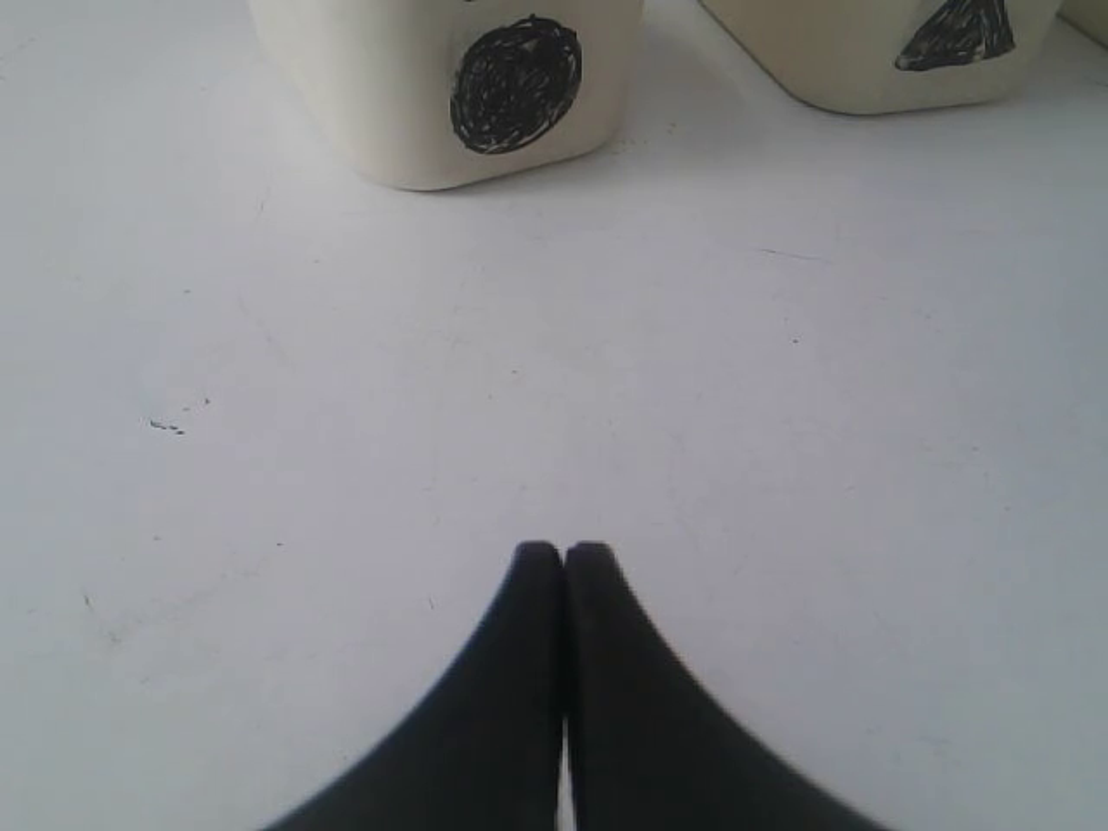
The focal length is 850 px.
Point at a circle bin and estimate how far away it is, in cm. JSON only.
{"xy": [440, 94], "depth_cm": 36.8}
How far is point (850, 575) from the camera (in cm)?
27.0
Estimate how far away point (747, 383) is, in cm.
33.2
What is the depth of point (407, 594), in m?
0.257
